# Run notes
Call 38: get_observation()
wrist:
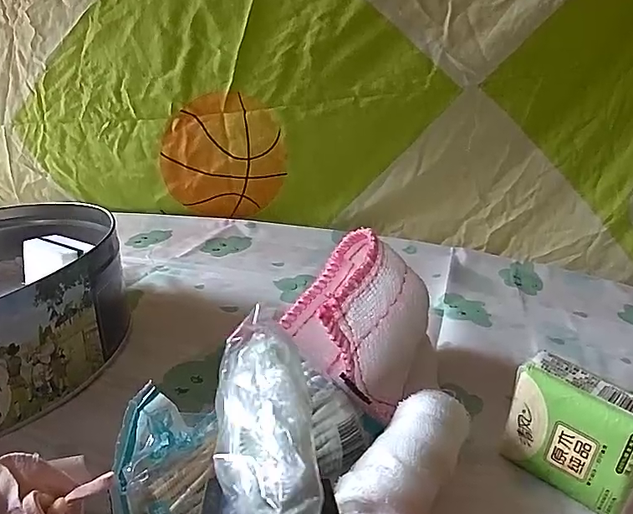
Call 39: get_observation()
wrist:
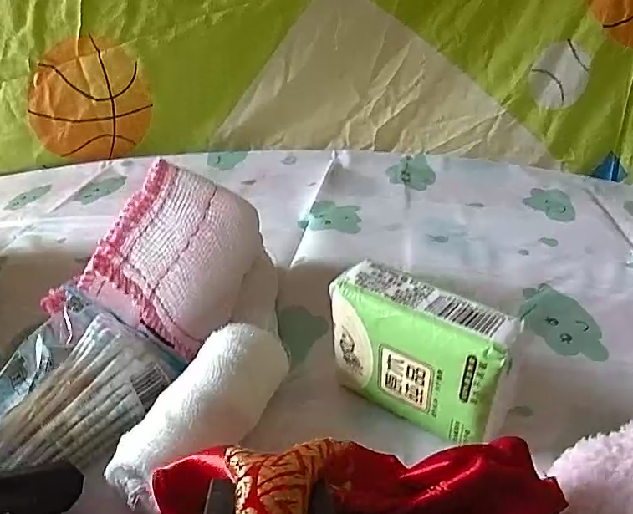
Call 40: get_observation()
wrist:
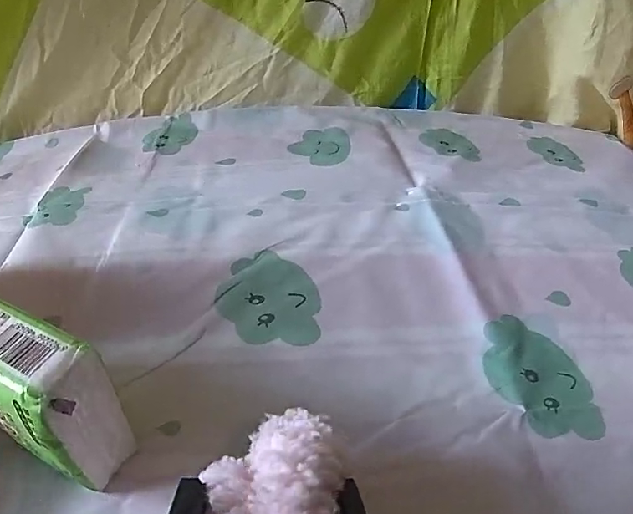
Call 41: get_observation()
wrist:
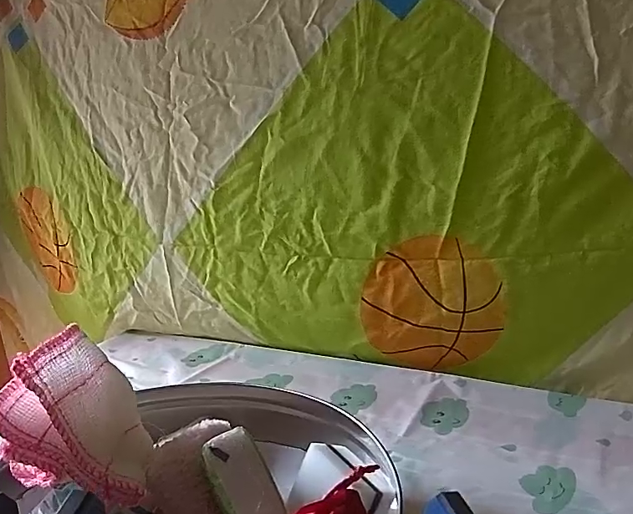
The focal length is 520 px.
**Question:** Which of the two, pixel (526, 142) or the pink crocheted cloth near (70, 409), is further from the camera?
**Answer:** Pixel (526, 142) is farther.

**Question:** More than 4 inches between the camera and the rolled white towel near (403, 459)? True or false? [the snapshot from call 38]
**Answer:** True.

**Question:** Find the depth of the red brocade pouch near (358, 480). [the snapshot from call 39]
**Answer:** Estimated at 4.2 inches.

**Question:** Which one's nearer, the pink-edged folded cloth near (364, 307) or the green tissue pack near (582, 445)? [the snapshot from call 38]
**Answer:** Closer: the green tissue pack

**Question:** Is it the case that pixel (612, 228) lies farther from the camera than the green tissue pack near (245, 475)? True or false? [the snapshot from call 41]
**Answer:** True.

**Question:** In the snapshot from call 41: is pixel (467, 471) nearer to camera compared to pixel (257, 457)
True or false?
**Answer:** False.

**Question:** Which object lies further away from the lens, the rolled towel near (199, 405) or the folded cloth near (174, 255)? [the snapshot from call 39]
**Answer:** The folded cloth lies farther out.

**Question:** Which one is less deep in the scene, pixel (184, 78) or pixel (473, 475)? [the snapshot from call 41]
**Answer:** The nearer one is pixel (473, 475).

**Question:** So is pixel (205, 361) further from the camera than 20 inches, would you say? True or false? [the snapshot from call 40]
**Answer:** False.

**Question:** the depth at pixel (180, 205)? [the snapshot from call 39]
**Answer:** Depth: 8.3 inches.

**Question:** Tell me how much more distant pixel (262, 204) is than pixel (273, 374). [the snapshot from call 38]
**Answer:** My estimate is 18.0 inches.

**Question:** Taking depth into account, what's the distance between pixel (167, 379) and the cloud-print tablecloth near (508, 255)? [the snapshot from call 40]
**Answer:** I'd say 6.9 inches.

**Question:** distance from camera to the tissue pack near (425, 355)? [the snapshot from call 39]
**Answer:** Approximately 6.4 inches.

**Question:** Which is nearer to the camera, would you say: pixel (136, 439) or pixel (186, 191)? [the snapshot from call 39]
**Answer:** It looks like pixel (136, 439) is nearer.

